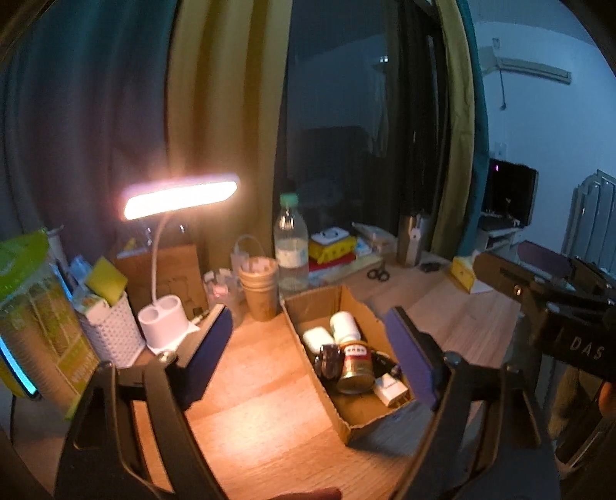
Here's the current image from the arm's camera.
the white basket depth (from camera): 0.254 metres
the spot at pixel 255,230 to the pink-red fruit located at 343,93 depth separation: not in frame
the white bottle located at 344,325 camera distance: 0.372 metres
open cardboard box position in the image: 362,415
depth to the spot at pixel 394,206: 1.226 metres
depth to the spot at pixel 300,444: 0.216 metres
